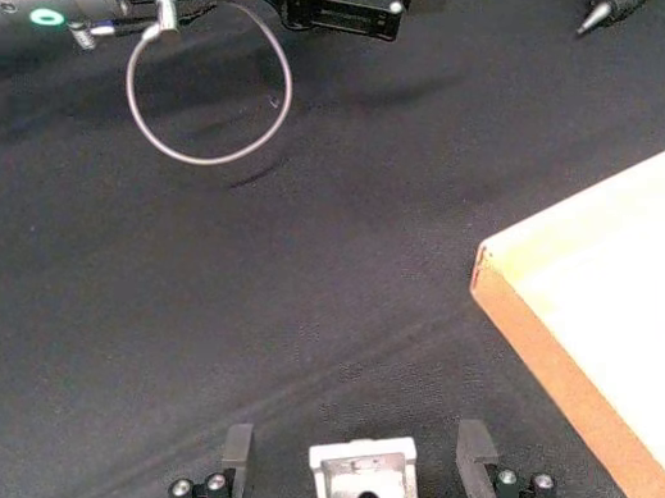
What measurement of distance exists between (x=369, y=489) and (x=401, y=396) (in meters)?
0.043

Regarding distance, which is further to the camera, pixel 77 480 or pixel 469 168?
pixel 469 168

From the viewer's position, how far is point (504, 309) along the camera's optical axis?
21.7cm

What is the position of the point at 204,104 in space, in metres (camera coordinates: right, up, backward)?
(-0.086, 0.097, -0.336)

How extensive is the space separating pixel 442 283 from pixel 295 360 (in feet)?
0.263

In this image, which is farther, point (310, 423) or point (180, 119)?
point (180, 119)

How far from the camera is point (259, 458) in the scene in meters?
0.207

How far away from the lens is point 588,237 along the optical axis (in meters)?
0.244

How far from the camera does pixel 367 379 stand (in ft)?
0.730

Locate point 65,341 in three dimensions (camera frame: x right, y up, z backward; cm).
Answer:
(-13.3, -4.6, -24.6)

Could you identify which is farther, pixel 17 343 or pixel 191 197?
pixel 191 197

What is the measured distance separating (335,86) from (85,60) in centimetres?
19.4

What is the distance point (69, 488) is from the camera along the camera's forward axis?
20.6 centimetres

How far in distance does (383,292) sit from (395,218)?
0.046m

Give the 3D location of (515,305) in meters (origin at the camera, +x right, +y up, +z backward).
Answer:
(0.074, -0.023, -0.206)

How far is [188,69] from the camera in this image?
0.359 m

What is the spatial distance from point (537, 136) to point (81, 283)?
269 millimetres

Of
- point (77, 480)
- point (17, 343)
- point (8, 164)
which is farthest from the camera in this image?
point (8, 164)

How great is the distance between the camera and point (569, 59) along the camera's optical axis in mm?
333

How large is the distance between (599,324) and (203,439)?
0.181m

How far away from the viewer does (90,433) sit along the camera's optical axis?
0.718 ft

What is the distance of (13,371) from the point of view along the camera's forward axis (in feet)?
0.783

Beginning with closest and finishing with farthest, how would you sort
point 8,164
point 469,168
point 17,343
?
point 17,343
point 469,168
point 8,164
